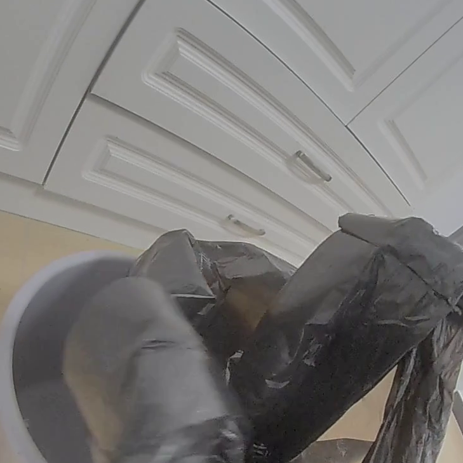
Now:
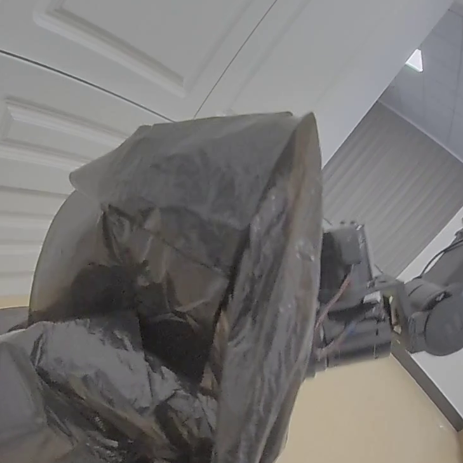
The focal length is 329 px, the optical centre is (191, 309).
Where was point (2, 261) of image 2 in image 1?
[121, 202]
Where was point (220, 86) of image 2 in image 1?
[387, 93]
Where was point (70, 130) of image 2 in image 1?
[231, 86]
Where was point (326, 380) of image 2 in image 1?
hidden
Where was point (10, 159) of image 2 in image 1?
[164, 95]
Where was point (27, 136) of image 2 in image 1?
[188, 77]
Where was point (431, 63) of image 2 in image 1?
out of view
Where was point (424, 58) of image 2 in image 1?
out of view
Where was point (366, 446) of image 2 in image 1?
out of view
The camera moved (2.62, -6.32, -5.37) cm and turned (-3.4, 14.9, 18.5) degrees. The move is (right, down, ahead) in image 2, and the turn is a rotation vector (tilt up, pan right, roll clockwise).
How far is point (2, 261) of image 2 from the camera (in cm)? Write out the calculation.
In image 1: (121, 202)
Lens distortion: too large to triangulate
Depth by eye: about 55.6 cm
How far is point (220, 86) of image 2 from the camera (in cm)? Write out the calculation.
In image 1: (387, 93)
Lens distortion: too large to triangulate
Depth by eye: about 54.9 cm
